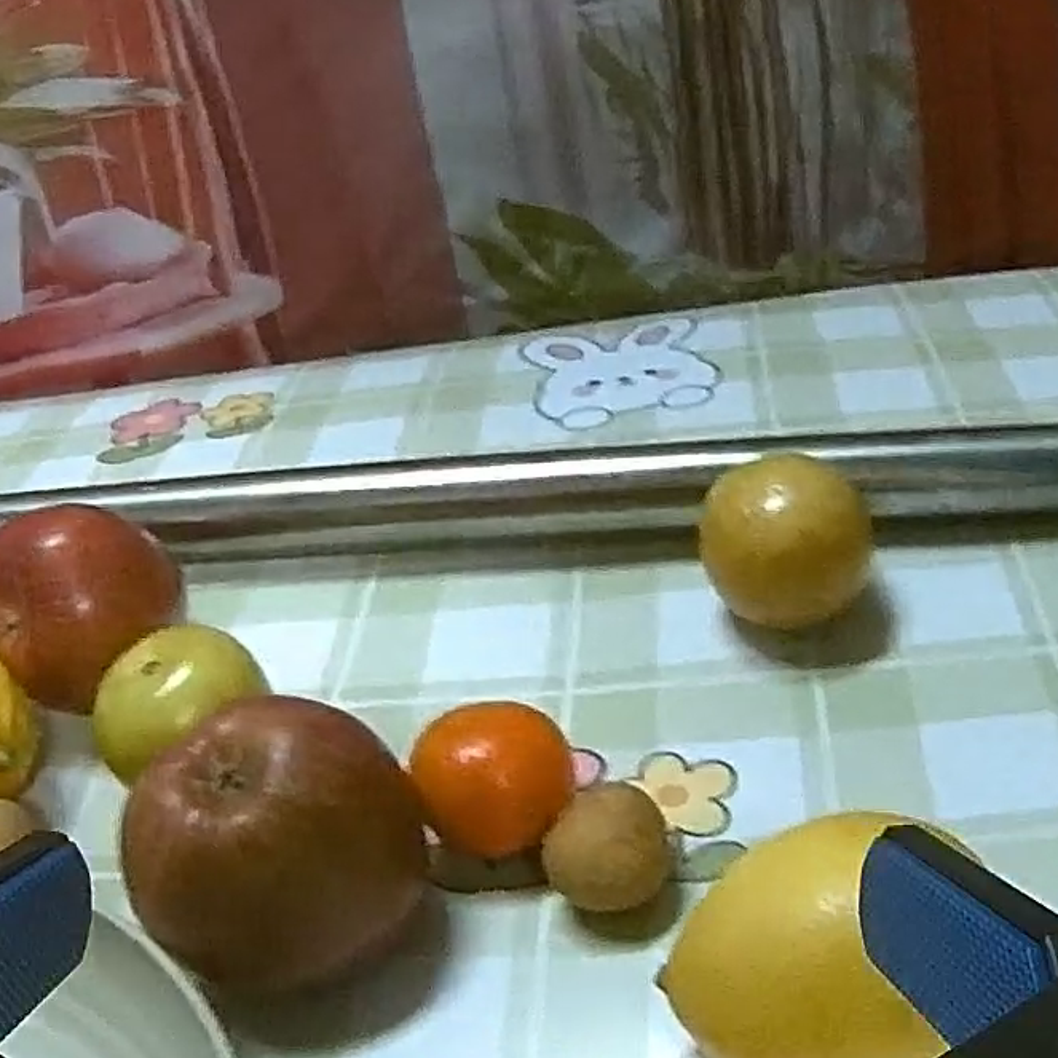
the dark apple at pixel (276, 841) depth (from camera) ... 22.9 cm
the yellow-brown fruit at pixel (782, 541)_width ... 4.6 cm
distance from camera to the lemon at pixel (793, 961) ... 18.6 cm
